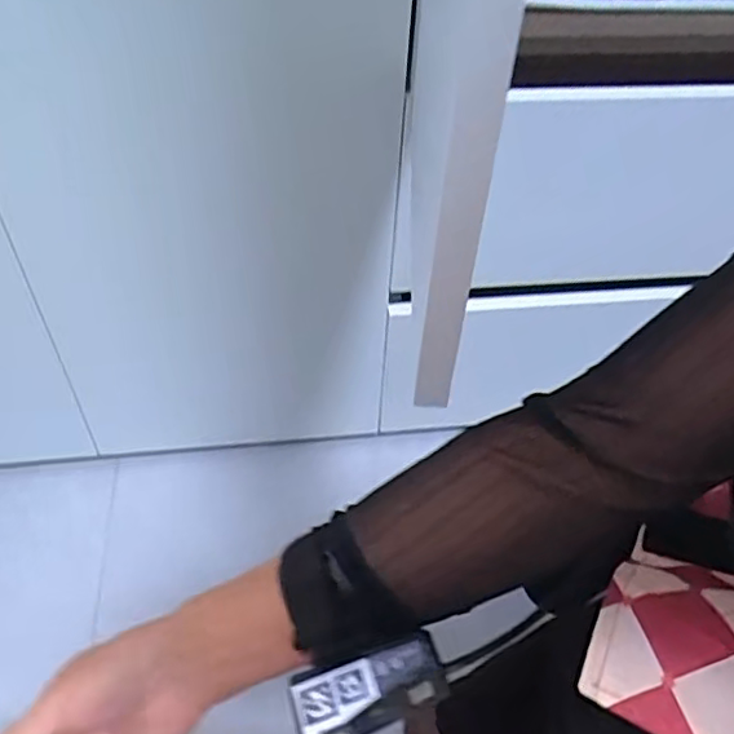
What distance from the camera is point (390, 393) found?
36.68 inches

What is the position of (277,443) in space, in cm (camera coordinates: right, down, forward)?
(-12.3, 10.5, 100.2)

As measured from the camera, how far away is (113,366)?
73.9 cm

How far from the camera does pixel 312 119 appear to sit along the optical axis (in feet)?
1.942

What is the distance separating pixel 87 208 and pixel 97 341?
16.8 cm

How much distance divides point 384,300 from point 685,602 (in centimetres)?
50.1

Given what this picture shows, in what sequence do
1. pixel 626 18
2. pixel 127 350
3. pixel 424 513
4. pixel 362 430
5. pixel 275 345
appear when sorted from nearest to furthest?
1. pixel 424 513
2. pixel 626 18
3. pixel 127 350
4. pixel 275 345
5. pixel 362 430

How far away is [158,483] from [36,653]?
0.236 m

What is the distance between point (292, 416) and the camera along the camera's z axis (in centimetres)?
91.4

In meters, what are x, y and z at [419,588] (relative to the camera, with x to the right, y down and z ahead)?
(0.025, 0.106, 0.352)

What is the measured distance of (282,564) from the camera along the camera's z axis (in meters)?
0.368

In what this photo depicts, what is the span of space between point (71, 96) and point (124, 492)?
1.993ft

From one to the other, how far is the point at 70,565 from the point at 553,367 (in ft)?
2.150

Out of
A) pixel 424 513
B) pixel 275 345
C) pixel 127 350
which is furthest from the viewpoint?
pixel 275 345

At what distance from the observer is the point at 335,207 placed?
695mm

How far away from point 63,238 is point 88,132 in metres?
0.149

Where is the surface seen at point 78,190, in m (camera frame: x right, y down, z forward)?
(-0.230, -0.141, 0.572)

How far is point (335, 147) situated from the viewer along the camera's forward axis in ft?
2.099

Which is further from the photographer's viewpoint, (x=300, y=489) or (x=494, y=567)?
(x=300, y=489)

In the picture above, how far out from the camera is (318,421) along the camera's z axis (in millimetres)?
943

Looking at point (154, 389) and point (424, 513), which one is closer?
point (424, 513)

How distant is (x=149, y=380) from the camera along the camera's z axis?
776 mm

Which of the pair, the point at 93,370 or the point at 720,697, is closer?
the point at 720,697
